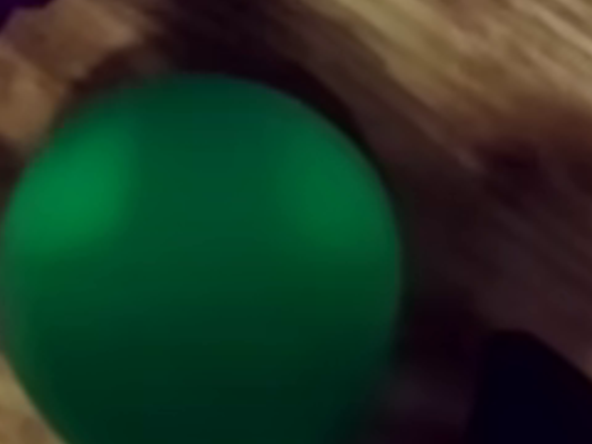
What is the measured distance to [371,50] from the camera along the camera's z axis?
163 millimetres

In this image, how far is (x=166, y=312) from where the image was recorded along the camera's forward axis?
12.5cm

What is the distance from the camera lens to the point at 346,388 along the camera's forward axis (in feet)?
0.433

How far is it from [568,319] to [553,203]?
2.2cm

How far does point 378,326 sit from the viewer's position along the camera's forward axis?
0.132 m

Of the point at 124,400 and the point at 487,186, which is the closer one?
the point at 124,400

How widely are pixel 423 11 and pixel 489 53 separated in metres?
0.013

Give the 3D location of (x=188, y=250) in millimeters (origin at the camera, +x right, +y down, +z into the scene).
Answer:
(-14, 4, 124)

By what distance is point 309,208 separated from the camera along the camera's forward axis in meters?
0.128

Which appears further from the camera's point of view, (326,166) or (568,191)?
(568,191)

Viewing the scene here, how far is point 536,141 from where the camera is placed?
16.3 centimetres

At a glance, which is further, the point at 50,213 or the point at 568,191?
the point at 568,191

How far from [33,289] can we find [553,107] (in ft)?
0.300

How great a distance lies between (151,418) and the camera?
13.0 cm

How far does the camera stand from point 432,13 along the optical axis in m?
0.160

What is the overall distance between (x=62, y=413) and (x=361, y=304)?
0.149 feet

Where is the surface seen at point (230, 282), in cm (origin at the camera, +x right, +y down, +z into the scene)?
(-0.8, 0.8, 12.4)

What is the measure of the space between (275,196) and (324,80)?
0.046 meters

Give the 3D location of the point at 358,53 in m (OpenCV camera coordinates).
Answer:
(0.011, -0.029, 0.164)

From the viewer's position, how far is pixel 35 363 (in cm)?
13.2

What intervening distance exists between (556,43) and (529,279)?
0.139 ft
